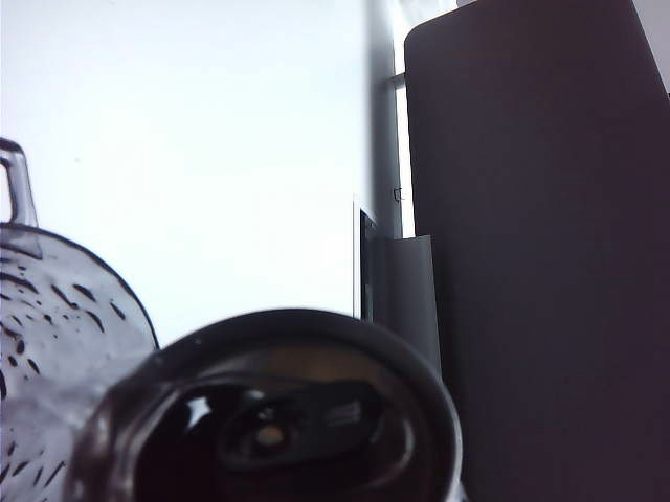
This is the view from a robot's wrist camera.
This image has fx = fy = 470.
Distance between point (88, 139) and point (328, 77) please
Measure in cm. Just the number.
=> 34.2
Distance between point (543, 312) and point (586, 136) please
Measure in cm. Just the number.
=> 22.3
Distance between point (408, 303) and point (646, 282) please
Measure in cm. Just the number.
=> 24.4
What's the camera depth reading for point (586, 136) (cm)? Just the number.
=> 57.2
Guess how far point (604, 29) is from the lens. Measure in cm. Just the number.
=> 61.6
